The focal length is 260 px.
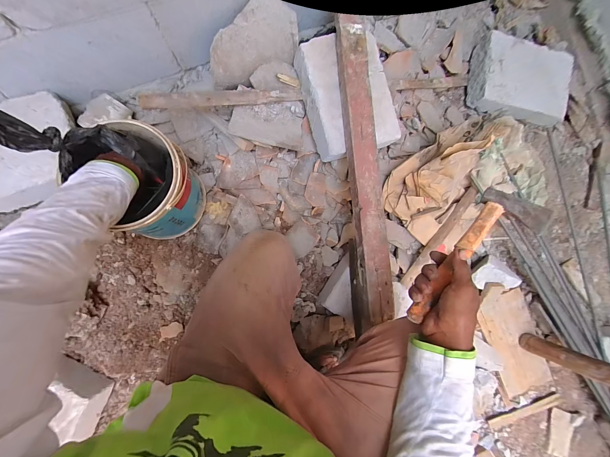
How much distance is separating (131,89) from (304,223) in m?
0.552

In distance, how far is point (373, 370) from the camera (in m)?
0.395

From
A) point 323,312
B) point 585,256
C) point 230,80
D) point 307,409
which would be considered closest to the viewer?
point 307,409

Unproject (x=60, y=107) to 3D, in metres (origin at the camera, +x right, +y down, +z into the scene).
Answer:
(-0.530, -0.262, 0.569)

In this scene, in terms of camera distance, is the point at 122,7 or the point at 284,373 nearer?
the point at 284,373

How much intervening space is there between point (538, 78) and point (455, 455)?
109.1 centimetres

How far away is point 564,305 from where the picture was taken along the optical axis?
82.1cm

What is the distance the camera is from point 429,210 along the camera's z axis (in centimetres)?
75.9

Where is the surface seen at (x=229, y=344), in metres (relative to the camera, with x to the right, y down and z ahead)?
(-0.120, 0.185, 0.416)

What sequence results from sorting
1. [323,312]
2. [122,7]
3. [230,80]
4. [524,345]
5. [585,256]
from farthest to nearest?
[585,256], [524,345], [323,312], [230,80], [122,7]

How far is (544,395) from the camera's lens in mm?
903

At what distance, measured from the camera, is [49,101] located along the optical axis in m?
0.565

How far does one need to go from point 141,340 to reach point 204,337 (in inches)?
10.90

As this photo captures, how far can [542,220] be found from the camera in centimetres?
39.7

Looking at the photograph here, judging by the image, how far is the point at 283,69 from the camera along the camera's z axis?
0.637m

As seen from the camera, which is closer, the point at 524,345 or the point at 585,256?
the point at 524,345

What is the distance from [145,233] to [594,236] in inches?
57.73

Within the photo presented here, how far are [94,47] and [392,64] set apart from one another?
2.442 ft

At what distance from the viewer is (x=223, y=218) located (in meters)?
0.616

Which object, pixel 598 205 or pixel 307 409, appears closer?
pixel 307 409

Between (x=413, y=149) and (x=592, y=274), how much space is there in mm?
833

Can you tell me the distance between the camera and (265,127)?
0.620 meters

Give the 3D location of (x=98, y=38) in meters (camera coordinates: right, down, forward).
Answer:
(-0.404, -0.372, 0.514)
